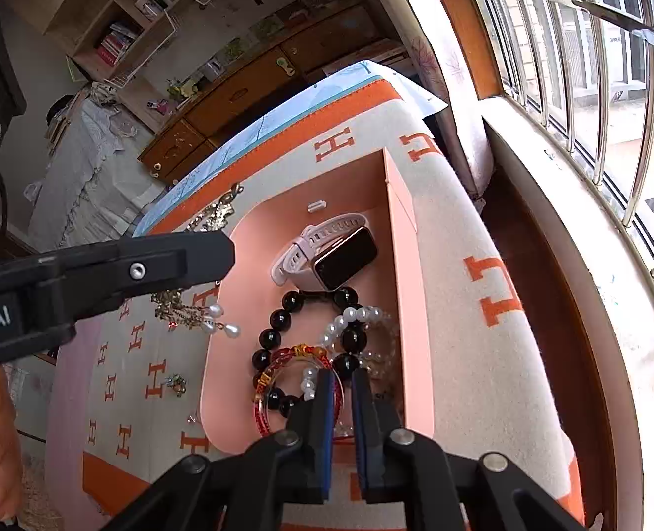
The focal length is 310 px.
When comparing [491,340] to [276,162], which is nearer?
[491,340]

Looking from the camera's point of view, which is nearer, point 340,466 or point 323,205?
point 340,466

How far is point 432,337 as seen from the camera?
0.15 m

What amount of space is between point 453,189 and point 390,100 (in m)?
0.18

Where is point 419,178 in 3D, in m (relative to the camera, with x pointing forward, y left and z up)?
(0.220, -0.070, 0.068)

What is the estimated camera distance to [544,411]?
102mm

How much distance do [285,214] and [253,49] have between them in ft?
4.49

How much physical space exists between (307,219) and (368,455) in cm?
19.3

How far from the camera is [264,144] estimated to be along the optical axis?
428 millimetres

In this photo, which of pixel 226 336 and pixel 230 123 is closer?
pixel 226 336

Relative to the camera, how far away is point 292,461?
0.07m

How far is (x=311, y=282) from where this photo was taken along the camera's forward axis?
18.4cm

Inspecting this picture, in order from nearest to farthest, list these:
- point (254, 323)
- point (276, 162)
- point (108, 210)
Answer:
point (254, 323) < point (276, 162) < point (108, 210)

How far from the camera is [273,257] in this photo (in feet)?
0.84

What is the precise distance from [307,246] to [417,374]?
0.420 ft

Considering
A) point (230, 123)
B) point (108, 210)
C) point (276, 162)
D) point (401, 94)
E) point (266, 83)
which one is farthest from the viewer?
point (108, 210)

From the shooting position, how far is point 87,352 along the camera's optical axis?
89.9 cm

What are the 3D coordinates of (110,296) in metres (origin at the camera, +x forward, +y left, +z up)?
(0.065, 0.057, -0.006)

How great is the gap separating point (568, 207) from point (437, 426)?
59.3 cm

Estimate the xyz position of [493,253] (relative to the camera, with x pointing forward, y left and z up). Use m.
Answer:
(0.160, -0.098, 0.009)

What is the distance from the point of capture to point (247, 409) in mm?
181

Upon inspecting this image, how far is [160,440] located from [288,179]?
30.7 cm

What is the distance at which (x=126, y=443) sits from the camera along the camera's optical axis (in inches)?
10.48
